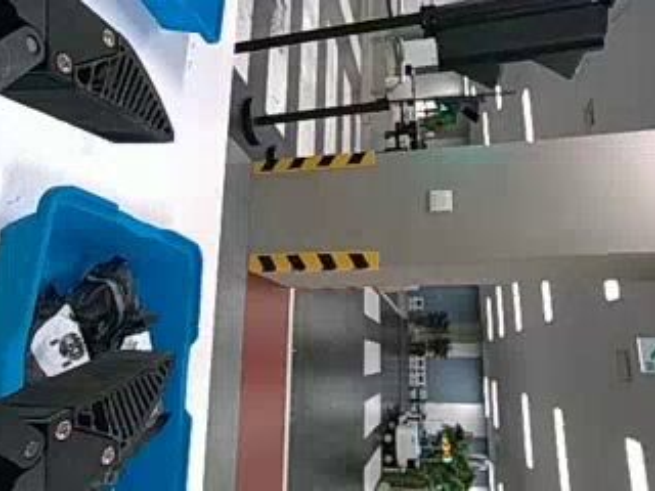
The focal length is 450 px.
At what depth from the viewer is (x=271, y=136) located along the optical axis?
3176 millimetres

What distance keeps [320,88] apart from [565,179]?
9.911 feet

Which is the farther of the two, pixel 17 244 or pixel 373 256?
pixel 373 256

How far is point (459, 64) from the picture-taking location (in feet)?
6.71

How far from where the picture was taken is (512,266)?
8.273 ft

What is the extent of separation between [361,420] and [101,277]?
6388mm

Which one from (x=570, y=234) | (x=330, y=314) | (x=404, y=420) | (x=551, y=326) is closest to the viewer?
(x=570, y=234)

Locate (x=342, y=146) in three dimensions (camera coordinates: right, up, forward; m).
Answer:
(0.195, 1.246, 5.568)

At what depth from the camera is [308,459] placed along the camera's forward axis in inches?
151.64

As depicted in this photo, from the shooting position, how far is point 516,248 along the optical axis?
233.8cm

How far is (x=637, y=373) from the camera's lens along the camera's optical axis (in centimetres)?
354.3

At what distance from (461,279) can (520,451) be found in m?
7.05

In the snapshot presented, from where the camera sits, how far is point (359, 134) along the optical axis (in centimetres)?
666.0

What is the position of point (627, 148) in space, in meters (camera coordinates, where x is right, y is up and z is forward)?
(1.594, 0.518, 2.336)

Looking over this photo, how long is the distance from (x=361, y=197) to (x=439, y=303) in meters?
9.36

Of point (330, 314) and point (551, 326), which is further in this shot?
point (551, 326)

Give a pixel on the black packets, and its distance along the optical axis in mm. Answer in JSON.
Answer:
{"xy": [93, 316], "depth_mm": 415}

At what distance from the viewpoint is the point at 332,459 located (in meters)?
4.64
